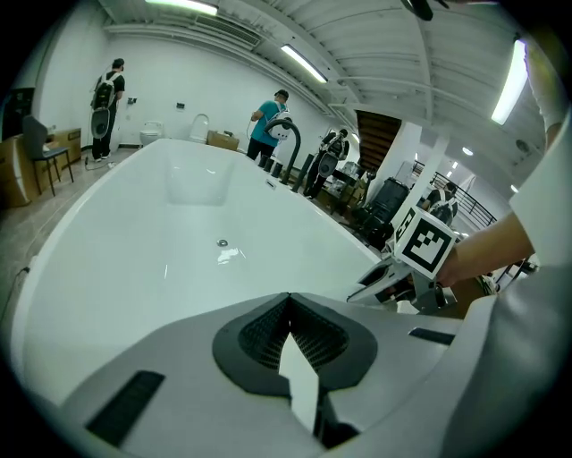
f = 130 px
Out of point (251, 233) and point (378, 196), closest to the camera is point (251, 233).
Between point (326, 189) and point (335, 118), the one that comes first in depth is point (326, 189).
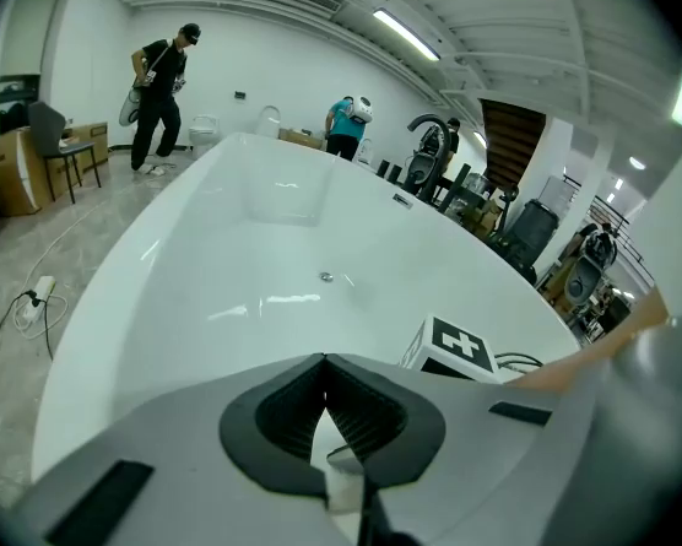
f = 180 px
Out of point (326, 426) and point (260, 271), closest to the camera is point (326, 426).
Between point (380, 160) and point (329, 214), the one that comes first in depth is point (329, 214).
